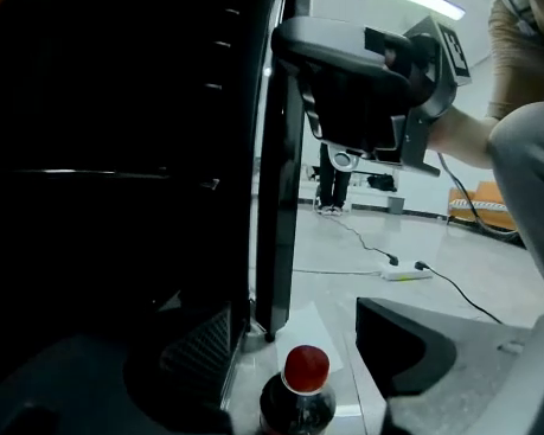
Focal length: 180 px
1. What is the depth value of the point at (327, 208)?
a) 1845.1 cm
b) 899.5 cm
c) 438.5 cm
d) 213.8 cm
d)
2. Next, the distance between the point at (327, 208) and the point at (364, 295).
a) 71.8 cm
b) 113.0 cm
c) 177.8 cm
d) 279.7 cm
c)
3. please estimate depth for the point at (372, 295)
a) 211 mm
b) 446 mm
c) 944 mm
b)
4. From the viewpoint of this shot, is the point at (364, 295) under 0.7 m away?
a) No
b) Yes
b)
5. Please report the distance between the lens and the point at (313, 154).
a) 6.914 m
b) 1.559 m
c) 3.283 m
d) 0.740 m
c)
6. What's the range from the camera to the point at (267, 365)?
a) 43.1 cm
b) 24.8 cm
b)
